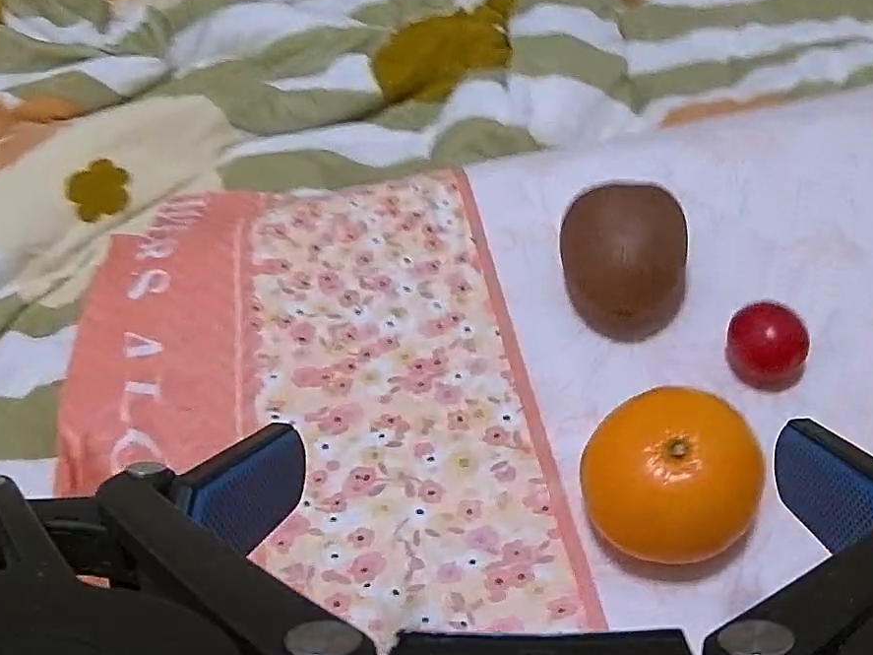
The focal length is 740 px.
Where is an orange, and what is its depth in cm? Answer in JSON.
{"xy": [674, 467], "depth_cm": 20.9}
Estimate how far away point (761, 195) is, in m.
0.35
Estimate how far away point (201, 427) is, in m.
0.26
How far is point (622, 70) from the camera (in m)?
0.74
